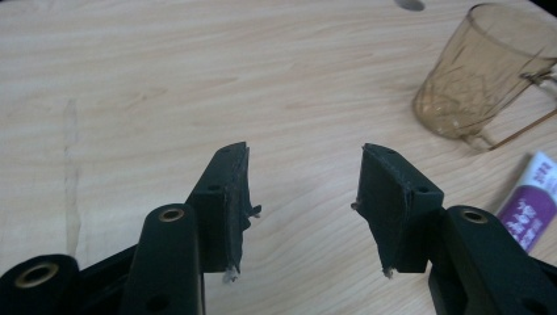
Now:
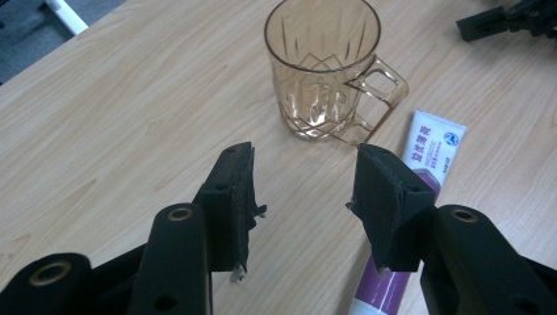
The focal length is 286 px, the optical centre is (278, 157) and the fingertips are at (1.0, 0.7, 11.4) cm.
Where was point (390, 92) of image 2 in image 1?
out of view
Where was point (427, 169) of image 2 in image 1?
[548, 192]
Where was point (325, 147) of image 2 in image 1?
[445, 143]
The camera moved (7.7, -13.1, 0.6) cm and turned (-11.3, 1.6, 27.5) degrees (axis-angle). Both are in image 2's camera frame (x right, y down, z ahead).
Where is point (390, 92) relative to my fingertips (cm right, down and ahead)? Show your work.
In image 1: out of view, so can't triangulate
Depth ≈ 18.4 cm
Right of the camera = (x - centre x) * depth / focal length = (390 - 278) * 18.4 / 286 = 7.2 cm
Down from the camera = (y - centre y) * depth / focal length = (92 - 157) * 18.4 / 286 = -4.2 cm
From the fingertips = (right, down, depth) - fingertips = (7.2, -4.2, 18.4) - (1.0, 0.7, 11.4) = (6.2, -4.9, 7.0) cm
Is that point where the fingertips would close? no
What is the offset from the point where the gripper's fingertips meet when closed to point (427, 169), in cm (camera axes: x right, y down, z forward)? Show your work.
In image 1: (548, 192)
Lens distortion: small
With the camera's turn undone = (548, 192) rotated by (11.3, -1.6, -27.5) degrees = (516, 9)
Parallax in y = 9 - 169 = -160 px
Pixels from centre = 9 - 157 = -148 px
Depth = (focal length * move down - pixels from centre * move ahead) / parallax = (286 * (-13.1) - (-148) * 0.6) / (-160) = (-3746.6 - (-88.8)) / (-160) = -3657.8 / (-160) = 22.9 cm
Right of the camera = (x - centre x) * depth / focal length = (427 - 278) * 22.9 / 286 = 11.9 cm
Down from the camera = (y - centre y) * depth / focal length = (169 - 157) * 22.9 / 286 = 1.0 cm
From the fingertips = (right, down, depth) - fingertips = (11.9, 1.0, 22.9) - (1.0, 0.7, 11.4) = (10.9, 0.3, 11.5) cm
Is that point where the fingertips would close? no
